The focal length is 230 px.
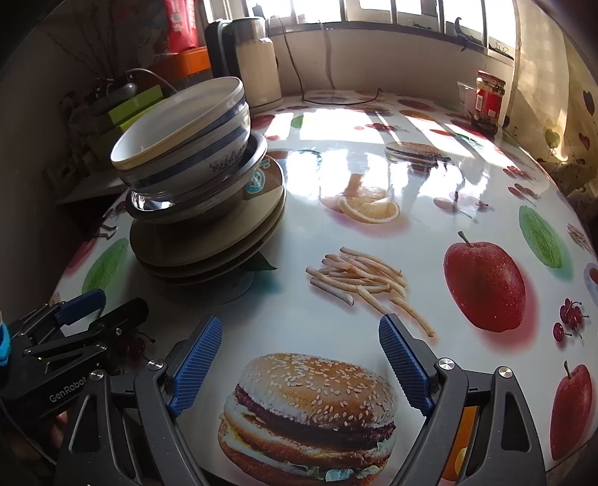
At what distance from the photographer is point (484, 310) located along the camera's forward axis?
117mm

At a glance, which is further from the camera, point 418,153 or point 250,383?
point 418,153

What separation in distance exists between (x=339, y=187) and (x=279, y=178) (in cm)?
6.5

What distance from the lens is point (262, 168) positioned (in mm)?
198

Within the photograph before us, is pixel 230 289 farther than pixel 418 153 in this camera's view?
No

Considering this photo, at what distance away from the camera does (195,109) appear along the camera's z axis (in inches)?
6.37

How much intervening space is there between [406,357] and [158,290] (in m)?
0.182

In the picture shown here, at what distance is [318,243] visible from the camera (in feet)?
0.566

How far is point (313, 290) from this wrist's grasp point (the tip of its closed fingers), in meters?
0.025

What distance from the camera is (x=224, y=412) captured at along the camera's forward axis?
10.4 cm

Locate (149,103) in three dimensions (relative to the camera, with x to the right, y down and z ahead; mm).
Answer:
(-353, -358, 371)

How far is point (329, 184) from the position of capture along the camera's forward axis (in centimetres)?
21.9

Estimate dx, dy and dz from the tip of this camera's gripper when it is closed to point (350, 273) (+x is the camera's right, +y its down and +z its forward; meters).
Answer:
(0.034, -0.023, 0.024)

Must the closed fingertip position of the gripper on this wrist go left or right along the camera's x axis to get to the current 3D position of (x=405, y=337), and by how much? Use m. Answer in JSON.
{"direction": "right", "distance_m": 0.046}

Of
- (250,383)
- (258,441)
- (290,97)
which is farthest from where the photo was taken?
(290,97)

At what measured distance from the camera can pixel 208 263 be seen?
142 millimetres

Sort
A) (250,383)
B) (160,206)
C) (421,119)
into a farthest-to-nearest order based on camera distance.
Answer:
(421,119), (160,206), (250,383)

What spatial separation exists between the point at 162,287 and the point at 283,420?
0.138 meters

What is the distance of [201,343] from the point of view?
0.093 metres

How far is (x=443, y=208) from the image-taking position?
181 mm

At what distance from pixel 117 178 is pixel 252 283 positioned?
0.459 m

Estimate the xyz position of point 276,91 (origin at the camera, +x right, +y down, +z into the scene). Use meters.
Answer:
(-0.051, -0.368, 0.424)

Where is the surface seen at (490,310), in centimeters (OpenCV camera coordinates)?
(13.4, 3.9, 11.6)

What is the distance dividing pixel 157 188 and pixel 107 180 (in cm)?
48.0

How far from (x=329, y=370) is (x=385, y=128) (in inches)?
13.53

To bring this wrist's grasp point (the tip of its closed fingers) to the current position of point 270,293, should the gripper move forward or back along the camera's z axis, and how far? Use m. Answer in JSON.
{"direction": "forward", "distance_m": 0.023}

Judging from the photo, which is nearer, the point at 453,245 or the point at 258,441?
the point at 258,441
